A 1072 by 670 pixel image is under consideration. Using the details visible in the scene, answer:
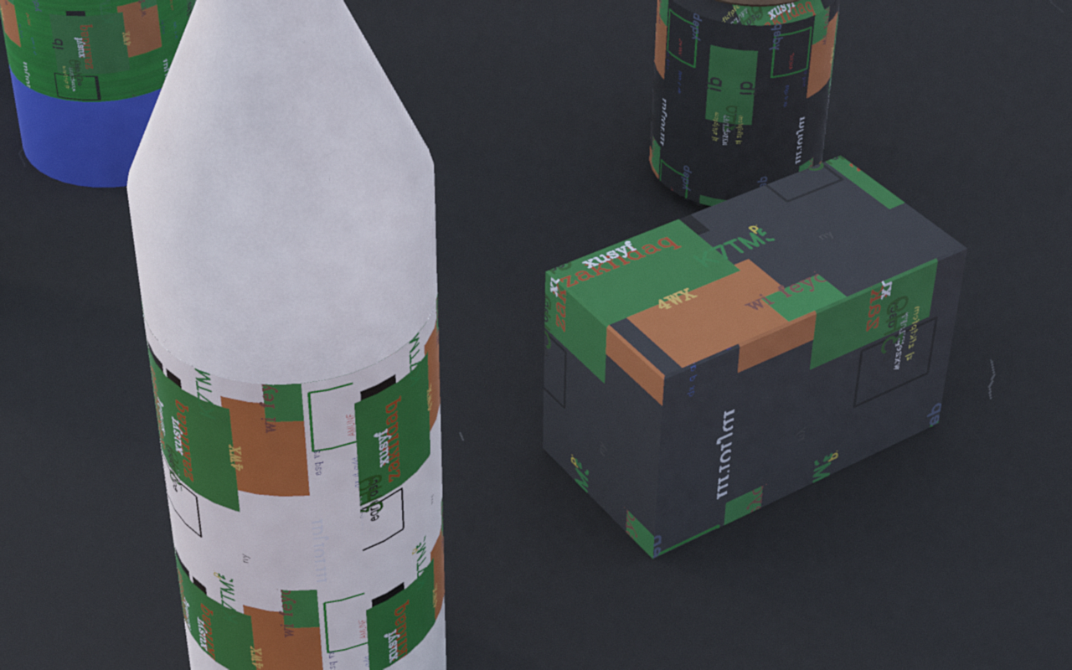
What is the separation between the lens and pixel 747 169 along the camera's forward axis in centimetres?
82.5

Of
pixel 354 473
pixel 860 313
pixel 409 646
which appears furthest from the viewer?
pixel 860 313

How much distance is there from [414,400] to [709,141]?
0.296 metres

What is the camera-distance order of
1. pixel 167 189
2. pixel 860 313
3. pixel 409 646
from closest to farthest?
pixel 167 189 → pixel 409 646 → pixel 860 313

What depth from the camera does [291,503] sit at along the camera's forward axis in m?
0.554

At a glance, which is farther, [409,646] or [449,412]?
[449,412]

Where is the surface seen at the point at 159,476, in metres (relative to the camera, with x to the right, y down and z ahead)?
(-0.126, 0.047, 0.723)

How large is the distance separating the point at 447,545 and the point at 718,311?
0.117 metres

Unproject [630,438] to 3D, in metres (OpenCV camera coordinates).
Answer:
(0.030, 0.033, 0.678)

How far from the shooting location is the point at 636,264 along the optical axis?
69.0 cm

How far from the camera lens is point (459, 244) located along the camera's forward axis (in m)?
0.827

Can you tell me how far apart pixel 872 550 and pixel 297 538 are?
0.722 ft

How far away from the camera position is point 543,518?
27.91 inches

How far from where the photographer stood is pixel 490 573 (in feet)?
2.261

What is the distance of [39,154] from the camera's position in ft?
2.810

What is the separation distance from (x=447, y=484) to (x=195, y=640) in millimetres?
134

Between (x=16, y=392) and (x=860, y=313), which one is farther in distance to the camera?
(x=16, y=392)

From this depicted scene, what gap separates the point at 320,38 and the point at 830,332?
0.243 metres

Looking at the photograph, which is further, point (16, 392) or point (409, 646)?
point (16, 392)

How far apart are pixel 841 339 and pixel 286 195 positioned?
24.4 cm

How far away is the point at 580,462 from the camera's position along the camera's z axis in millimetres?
714

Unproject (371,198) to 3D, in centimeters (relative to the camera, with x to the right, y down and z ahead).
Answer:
(-3.9, -3.3, 51.1)

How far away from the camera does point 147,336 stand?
0.551m
